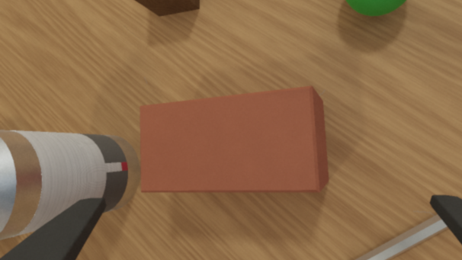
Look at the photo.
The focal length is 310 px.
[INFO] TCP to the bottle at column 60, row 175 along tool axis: 3.3 inches
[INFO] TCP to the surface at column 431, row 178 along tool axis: 3.2 inches
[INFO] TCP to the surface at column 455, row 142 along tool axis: 3.5 inches
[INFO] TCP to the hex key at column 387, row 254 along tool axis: 2.3 inches
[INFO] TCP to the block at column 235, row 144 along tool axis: 2.9 inches
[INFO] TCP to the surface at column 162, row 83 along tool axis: 6.9 inches
